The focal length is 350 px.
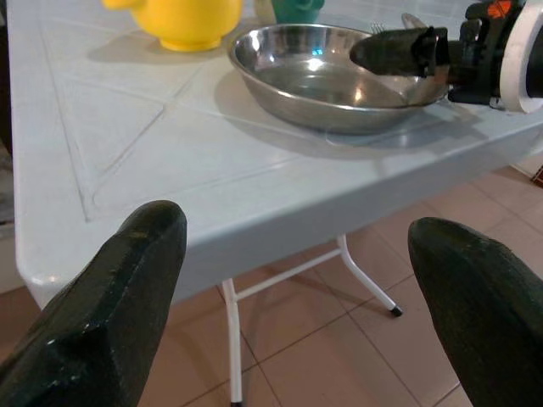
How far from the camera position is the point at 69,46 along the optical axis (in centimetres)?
32.7

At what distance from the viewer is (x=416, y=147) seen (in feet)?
0.744

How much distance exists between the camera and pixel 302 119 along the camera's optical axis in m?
0.232

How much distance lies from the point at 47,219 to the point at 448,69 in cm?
25.0

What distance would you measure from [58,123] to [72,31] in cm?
19.5

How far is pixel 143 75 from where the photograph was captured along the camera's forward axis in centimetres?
28.6

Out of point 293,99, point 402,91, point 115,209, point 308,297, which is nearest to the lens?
point 115,209

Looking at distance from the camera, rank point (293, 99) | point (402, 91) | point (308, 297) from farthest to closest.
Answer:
point (308, 297)
point (402, 91)
point (293, 99)

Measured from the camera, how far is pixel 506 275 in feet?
0.220

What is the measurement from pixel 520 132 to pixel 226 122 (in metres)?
0.215

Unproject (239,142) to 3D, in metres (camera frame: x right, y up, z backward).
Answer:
(-0.024, 0.038, -0.222)

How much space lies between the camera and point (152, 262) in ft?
0.239

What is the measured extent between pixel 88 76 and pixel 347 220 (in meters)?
0.238

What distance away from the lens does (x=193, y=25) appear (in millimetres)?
296

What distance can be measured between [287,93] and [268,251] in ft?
0.328

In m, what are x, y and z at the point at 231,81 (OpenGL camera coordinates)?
(-0.038, 0.098, -0.283)

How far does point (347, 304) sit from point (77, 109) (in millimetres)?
857

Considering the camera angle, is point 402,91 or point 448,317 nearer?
point 448,317

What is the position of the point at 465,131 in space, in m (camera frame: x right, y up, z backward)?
(0.132, 0.049, -0.243)

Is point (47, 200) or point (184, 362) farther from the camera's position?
point (184, 362)

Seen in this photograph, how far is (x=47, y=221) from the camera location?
160mm

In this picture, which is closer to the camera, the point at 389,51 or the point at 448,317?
the point at 448,317

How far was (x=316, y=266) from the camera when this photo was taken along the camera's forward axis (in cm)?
102.3
